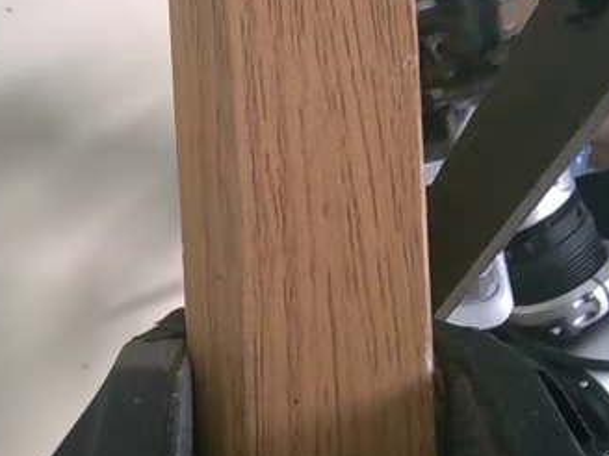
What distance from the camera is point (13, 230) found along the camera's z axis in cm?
26.2

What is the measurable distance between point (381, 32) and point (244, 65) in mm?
16

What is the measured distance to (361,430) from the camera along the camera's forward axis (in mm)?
77

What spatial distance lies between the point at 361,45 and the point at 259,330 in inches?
1.34

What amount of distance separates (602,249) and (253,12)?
32.0cm

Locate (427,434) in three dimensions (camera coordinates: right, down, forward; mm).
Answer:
(13, 22, 78)

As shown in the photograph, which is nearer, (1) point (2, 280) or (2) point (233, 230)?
(2) point (233, 230)

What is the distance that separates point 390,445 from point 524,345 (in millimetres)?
306

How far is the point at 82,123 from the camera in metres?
0.32

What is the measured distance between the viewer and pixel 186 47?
91 millimetres

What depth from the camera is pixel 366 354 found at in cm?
7.8

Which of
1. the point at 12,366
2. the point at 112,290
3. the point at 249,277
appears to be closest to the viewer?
the point at 249,277

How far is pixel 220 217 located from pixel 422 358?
1.05 inches

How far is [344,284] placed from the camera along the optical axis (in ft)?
0.26

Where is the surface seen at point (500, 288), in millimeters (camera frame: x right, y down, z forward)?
(57, 18, 221)

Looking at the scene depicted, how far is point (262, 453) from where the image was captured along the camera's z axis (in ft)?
0.25

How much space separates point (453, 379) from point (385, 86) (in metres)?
0.03

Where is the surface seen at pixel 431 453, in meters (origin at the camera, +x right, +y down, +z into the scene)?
(0.013, 0.024, 0.078)

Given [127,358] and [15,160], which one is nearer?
[127,358]

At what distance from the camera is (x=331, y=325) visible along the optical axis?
0.08 meters

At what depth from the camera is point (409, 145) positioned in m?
0.08

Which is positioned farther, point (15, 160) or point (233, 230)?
point (15, 160)

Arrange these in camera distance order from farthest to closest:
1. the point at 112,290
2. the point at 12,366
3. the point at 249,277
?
1. the point at 112,290
2. the point at 12,366
3. the point at 249,277
